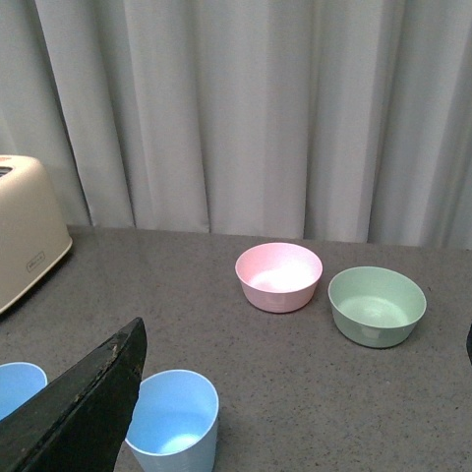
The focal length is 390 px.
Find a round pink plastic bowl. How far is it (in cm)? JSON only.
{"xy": [278, 277], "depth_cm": 58.8}
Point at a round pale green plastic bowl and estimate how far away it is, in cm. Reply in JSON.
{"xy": [376, 306], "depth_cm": 52.7}
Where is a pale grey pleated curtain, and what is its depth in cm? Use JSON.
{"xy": [276, 108], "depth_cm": 57.3}
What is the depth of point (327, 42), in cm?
55.5
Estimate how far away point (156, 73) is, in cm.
56.5
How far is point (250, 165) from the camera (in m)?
0.64
